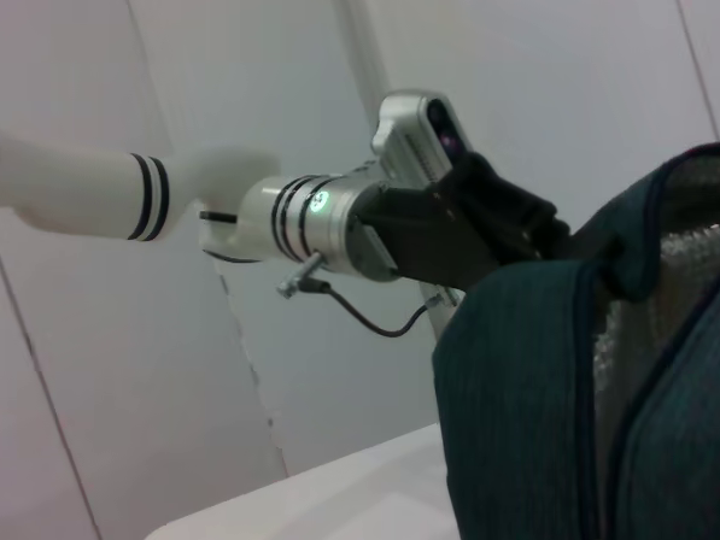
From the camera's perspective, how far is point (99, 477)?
1331 mm

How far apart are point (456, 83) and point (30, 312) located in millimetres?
848

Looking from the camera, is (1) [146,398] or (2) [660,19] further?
(1) [146,398]

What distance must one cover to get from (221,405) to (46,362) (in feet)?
1.04

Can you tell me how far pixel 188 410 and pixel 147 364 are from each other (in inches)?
4.39

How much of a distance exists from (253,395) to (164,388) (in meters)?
0.16

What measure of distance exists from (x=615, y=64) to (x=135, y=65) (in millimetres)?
842

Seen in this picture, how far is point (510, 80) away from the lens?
2.800 feet

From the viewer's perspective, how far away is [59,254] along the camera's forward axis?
4.274 feet

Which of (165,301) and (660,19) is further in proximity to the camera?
(165,301)

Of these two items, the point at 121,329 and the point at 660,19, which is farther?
the point at 121,329

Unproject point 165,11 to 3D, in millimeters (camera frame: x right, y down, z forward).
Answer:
(-319, -426, 1219)

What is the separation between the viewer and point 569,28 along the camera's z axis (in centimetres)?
72.9

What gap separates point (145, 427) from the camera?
4.378ft

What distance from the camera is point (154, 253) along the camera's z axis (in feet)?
4.29

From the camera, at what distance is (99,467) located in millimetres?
1330

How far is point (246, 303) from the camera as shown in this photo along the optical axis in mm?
1319

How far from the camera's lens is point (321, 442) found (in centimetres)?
134.8

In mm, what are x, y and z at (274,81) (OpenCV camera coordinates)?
(-143, -316, 1232)

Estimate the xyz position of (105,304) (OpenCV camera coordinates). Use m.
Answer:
(-0.454, 0.061, 1.315)

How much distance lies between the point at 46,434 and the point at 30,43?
67.6 cm
